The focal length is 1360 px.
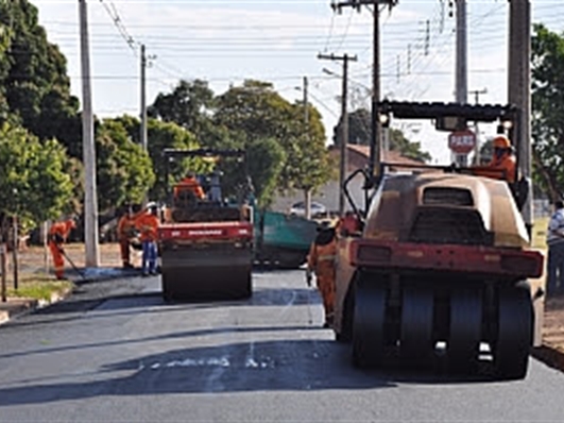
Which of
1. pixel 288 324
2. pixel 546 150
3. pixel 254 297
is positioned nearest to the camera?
pixel 288 324

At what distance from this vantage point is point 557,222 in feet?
78.9

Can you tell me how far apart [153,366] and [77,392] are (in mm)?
1993

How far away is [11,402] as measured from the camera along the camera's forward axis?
1289cm

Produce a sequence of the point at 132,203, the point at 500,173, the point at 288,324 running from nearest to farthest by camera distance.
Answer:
1. the point at 500,173
2. the point at 288,324
3. the point at 132,203

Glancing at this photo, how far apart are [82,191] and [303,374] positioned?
33.9 meters

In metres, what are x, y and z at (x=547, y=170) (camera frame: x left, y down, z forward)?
(-6.12, -0.94, 31.29)

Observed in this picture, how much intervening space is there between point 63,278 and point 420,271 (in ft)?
63.8

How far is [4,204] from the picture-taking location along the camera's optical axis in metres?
31.9

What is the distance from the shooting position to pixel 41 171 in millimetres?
32663

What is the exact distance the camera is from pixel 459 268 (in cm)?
1406

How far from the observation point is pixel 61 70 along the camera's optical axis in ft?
175

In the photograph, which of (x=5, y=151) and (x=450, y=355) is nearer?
(x=450, y=355)

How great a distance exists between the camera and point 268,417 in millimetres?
11632

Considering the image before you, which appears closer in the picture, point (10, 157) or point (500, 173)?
point (500, 173)

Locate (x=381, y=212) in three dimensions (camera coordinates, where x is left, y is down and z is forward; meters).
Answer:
(-1.08, 0.01, 14.66)

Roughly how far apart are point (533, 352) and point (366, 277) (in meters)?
3.14

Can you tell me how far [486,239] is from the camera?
14.4 meters

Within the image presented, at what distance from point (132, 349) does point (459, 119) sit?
4976mm

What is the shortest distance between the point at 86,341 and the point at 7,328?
3.20 metres

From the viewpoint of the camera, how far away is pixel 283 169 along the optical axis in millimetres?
75126

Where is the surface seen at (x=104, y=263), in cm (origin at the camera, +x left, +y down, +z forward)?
(534, 155, 4082)

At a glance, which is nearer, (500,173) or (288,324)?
(500,173)
